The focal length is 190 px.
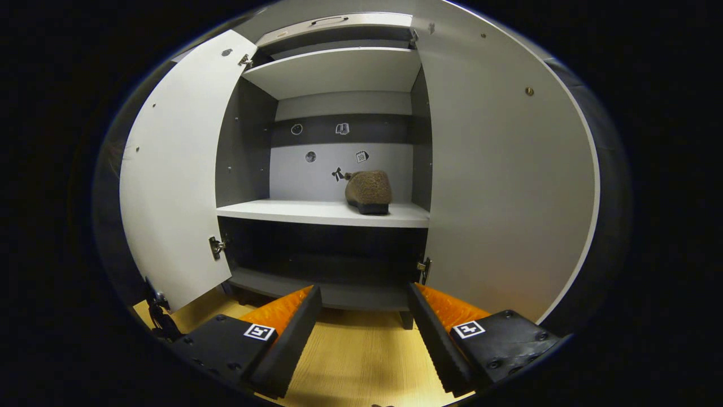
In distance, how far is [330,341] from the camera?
0.954 ft

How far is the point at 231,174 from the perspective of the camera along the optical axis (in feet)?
1.25

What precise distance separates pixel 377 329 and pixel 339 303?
0.15 meters

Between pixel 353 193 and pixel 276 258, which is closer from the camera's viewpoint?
pixel 353 193

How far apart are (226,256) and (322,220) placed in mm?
293

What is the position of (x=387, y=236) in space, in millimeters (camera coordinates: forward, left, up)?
(566, -80, -103)

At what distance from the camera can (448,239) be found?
0.688ft

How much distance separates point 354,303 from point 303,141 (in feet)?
1.86

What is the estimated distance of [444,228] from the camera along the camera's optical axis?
0.737 ft

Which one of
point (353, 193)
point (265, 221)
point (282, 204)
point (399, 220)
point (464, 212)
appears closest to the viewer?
point (464, 212)

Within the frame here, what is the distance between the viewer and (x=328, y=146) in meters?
0.56

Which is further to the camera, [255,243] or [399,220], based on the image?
[255,243]

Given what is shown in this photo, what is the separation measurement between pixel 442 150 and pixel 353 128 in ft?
1.31

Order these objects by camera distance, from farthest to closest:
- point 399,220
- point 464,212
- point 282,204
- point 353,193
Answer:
point 282,204, point 353,193, point 399,220, point 464,212

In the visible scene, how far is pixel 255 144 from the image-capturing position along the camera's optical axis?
0.47 meters

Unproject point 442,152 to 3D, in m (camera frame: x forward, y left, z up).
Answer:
(0.230, -0.115, 0.090)

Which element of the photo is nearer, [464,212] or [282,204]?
[464,212]

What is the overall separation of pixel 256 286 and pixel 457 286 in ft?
1.29

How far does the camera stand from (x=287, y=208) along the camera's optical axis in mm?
387

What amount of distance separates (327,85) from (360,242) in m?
0.62

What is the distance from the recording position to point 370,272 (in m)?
0.44

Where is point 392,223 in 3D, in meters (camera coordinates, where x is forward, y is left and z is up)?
(0.288, -0.049, -0.028)

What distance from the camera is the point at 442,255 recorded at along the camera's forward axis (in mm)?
221
